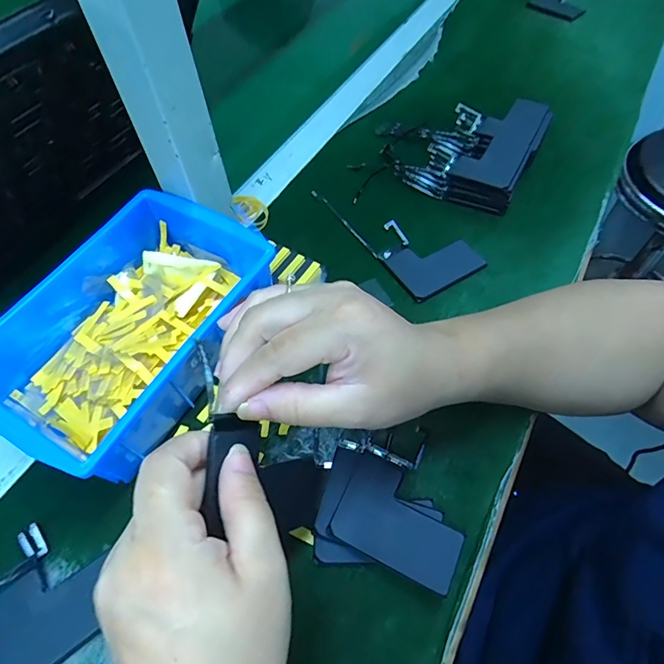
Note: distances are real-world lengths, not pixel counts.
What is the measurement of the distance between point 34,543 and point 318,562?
181 mm

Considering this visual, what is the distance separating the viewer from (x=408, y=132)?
0.484 meters

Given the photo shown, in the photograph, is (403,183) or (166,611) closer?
(166,611)

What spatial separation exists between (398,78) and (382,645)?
1.971ft

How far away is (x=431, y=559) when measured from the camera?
0.252m

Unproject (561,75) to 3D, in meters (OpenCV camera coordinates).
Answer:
(0.354, -0.397, 0.664)

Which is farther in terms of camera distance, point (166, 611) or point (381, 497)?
point (381, 497)

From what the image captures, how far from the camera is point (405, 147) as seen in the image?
49.4 cm

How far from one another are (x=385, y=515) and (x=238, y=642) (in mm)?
137

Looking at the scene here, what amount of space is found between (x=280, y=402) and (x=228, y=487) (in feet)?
0.139

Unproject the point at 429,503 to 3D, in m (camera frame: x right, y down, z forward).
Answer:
(0.063, 0.110, 0.276)

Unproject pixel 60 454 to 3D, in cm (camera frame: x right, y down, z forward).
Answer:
(-15.6, 7.0, 24.7)

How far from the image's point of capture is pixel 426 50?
58.3cm

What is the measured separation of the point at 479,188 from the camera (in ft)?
1.364

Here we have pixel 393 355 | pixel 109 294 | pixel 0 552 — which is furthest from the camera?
pixel 109 294

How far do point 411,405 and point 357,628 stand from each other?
0.143 metres

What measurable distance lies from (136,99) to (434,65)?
1.456ft

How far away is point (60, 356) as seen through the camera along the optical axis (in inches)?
12.88

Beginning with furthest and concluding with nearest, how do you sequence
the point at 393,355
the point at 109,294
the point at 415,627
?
the point at 109,294 > the point at 415,627 > the point at 393,355

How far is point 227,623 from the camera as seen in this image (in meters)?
0.146

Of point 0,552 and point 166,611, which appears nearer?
point 166,611

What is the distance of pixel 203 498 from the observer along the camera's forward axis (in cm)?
18.8

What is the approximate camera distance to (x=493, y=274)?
1.261ft
